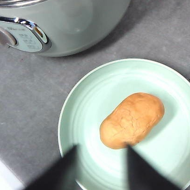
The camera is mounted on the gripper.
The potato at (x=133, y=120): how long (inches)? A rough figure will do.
3 in

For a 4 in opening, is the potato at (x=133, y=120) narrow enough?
yes

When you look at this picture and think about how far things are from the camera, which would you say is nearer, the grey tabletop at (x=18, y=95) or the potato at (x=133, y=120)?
the potato

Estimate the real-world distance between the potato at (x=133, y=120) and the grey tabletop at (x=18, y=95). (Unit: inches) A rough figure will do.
9 in

